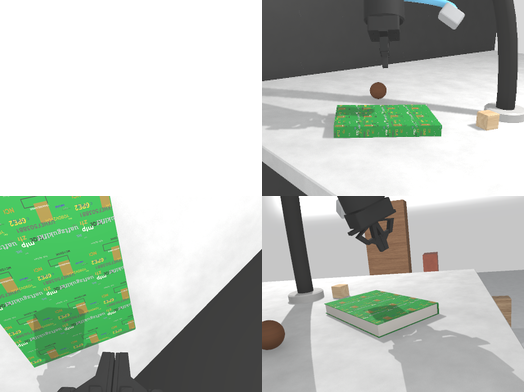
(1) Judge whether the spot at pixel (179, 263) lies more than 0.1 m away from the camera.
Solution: Yes.
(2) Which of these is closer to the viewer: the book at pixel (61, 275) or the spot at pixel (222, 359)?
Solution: The book at pixel (61, 275).
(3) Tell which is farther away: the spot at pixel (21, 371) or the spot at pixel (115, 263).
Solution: The spot at pixel (21, 371).
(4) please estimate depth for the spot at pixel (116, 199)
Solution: Roughly 0.19 m.
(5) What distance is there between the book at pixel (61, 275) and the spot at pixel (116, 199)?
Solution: Roughly 0.09 m.
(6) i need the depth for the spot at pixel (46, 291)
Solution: Roughly 0.19 m.
